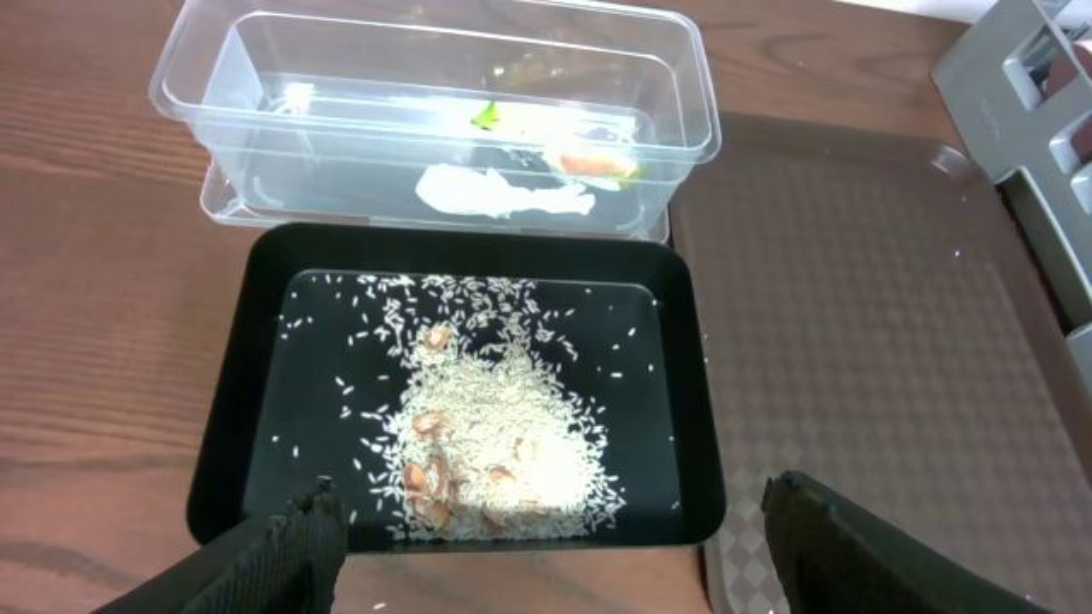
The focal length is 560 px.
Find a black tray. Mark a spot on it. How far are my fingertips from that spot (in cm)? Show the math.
Where the fingertips would meet: at (544, 504), depth ≈ 9.5 cm
Black tray: at (275, 399), depth ≈ 32.5 cm
Forward = object depth − fingertip depth = 32.5 − 9.5 = 23.0 cm
Right of the fingertips ≈ -16.1 cm
Down from the fingertips ≈ 2.0 cm
Straight-line distance = √(forward² + right² + down²) = √(23.0² + (-16.1)² + 2.0²) = 28.1 cm
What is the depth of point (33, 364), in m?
0.317
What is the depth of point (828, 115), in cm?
51.4
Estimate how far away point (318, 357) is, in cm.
34.0
